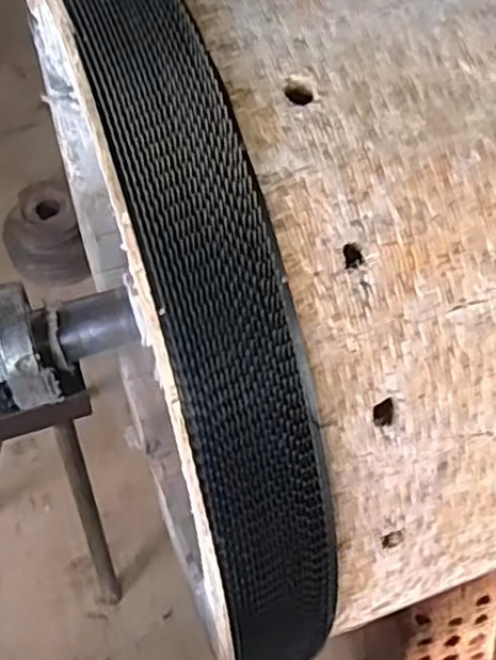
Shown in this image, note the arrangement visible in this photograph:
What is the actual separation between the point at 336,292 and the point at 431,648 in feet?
1.61

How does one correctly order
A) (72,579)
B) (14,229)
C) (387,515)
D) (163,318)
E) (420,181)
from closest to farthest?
(163,318) < (420,181) < (387,515) < (72,579) < (14,229)

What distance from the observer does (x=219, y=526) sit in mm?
348

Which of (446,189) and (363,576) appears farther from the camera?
(363,576)

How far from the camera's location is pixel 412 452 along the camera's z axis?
378 millimetres

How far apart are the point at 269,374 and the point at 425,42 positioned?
0.684 ft

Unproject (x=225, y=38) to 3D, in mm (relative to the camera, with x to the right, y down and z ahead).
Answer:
(-12, -158, 361)

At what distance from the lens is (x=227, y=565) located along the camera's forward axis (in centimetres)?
36.0

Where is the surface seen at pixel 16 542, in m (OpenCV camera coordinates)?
(-0.303, 0.277, 0.902)

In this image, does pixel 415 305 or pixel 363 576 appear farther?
pixel 363 576

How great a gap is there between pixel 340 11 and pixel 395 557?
32.2 cm

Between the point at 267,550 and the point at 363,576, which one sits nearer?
the point at 267,550

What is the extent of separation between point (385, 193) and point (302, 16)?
11.4cm

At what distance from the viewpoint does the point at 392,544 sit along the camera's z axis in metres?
0.41

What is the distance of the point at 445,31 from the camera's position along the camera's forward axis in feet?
1.25

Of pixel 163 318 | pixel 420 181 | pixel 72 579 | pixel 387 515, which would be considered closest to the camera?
pixel 163 318

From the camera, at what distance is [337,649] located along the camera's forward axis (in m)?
0.84

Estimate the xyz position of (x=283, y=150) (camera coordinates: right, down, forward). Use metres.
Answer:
(0.018, -0.092, 0.344)

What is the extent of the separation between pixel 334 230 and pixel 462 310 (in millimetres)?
83

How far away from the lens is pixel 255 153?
34.2cm

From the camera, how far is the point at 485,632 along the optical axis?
700 mm

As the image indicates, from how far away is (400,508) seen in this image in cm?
39.4

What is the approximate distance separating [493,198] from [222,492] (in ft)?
0.69
